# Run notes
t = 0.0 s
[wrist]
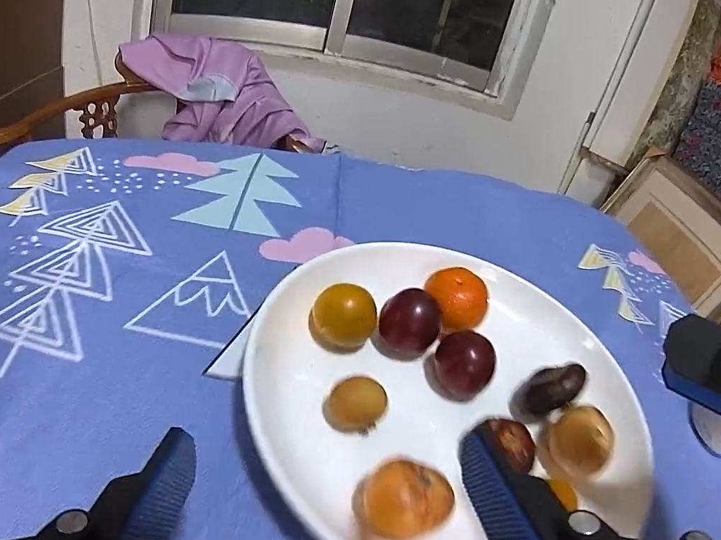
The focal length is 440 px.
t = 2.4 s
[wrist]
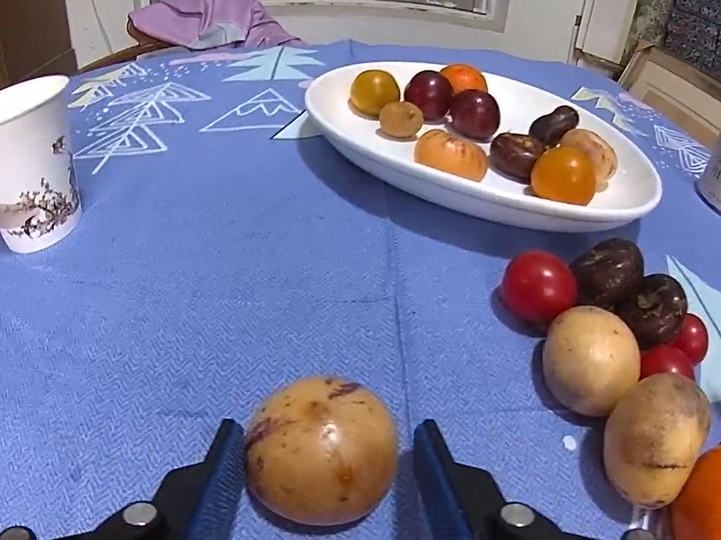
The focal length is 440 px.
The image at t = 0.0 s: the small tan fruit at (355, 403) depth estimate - 211 millimeters
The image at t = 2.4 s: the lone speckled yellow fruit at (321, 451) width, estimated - 39 millimeters
